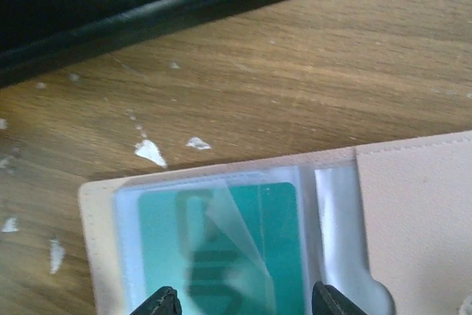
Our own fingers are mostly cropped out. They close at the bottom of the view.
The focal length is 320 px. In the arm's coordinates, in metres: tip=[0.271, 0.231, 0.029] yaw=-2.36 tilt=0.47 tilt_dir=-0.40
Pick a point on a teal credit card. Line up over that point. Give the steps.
Teal credit card: pixel (221, 244)
Spot straight below the gripper: (252, 293)
Gap right in the picture ≈ -0.009 m
Gap up in the picture ≈ 0.016 m
Picture right, in the arm's axes = (cos(yaw), sin(yaw)) = (cos(-2.36), sin(-2.36)) = (-0.710, -0.704)
Picture up, in the arm's axes = (-sin(yaw), cos(yaw)) = (0.704, -0.710)
Move = gap right · picture right + gap up · picture up = -0.009 · (-0.710, -0.704) + 0.016 · (0.704, -0.710) = (0.018, -0.005) m
Target = tip + move = (0.271, 0.231) + (0.018, -0.005) = (0.289, 0.226) m
Length of the move = √(0.018² + (-0.005)²) = 0.019 m
Lined up before moving (within 0.02 m)? 0.019 < 0.02, so yes
